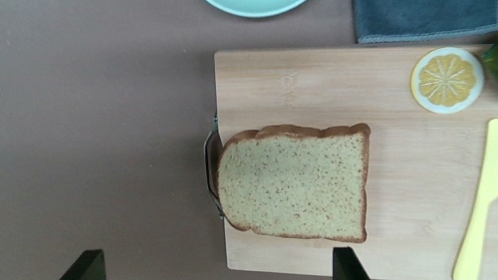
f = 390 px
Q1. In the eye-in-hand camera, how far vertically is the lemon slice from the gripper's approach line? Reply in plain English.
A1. Relative to where the jaws point in the wrist view, the lemon slice is 7.1 cm up.

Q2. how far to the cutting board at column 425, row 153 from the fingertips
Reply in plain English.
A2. The gap from the gripper tips to the cutting board is around 26.2 cm.

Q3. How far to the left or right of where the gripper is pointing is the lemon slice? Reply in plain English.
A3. The TCP must translate sideways to align with the lemon slice, by 18.6 cm right.

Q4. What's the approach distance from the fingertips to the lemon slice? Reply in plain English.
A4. Along the gripper's pointing direction, the lemon slice lies ahead of the fingertips by 17.3 cm.

